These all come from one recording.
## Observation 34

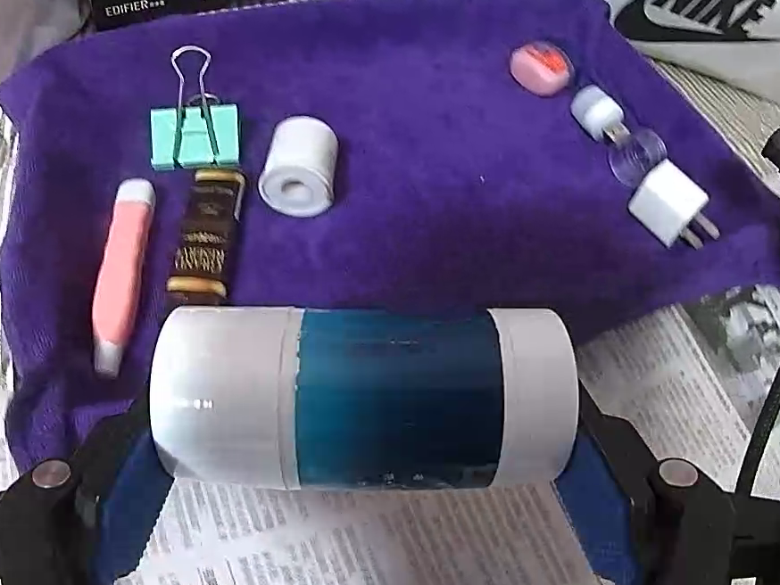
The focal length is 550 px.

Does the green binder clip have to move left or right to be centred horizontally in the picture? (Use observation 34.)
right
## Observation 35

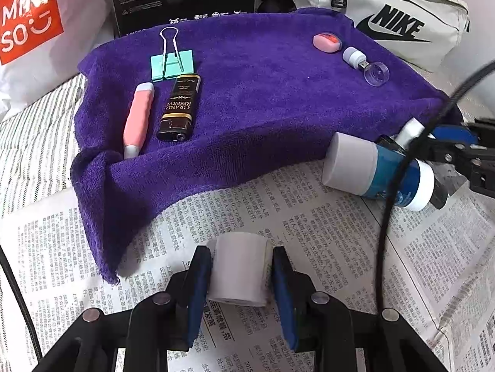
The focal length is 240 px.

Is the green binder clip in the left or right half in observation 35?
left
